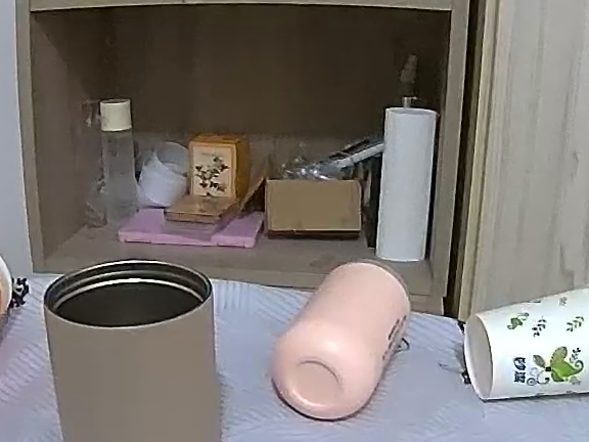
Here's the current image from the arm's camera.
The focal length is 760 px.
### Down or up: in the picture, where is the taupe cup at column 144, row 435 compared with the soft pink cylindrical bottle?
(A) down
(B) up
(A) down

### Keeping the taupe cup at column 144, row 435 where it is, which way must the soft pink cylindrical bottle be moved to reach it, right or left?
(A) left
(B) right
(A) left

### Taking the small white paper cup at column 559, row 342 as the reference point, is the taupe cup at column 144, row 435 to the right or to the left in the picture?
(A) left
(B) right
(A) left

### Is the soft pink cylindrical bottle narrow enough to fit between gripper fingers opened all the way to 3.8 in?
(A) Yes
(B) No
(A) Yes

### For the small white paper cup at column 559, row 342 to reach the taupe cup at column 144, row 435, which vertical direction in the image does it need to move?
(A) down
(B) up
(A) down

